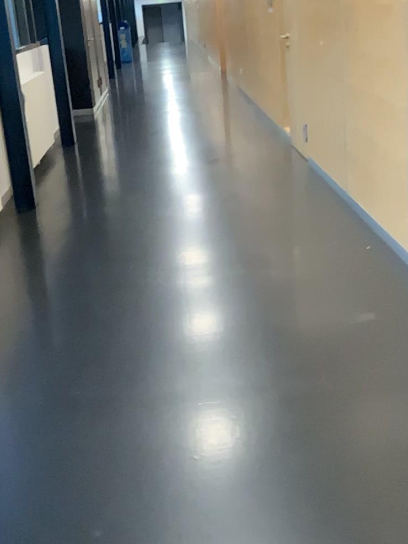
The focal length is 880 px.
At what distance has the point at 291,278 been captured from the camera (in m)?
4.47

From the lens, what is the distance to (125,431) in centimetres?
304

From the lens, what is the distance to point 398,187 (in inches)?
182

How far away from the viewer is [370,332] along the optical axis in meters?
3.72

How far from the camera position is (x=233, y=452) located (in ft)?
9.34

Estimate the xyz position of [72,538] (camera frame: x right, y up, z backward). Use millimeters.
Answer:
(-366, -743, -2448)

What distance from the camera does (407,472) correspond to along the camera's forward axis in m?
2.63

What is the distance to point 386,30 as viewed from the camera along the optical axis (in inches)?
179

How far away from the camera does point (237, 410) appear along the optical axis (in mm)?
3133

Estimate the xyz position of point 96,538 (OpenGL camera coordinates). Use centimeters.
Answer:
(-30, -74, -244)

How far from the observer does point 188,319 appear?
4.02m
